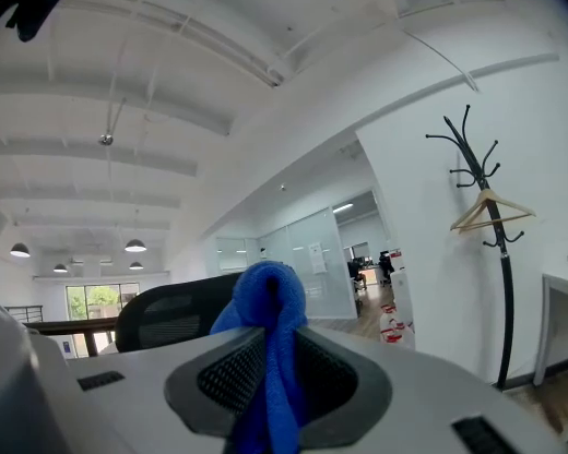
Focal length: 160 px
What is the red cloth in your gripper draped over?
The cloth in your gripper is blue, not red, and it is held between the gripper's fingers.
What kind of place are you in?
An office with white walls
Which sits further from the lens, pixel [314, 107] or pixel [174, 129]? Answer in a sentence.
The farther one is pixel [174, 129].
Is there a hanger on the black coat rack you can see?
Yes, a wooden one.
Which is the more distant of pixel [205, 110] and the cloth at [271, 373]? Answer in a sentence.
The farther one is pixel [205, 110].
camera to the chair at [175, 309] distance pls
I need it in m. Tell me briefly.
About 0.23 m from the camera.
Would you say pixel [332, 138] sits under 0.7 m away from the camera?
Nope.
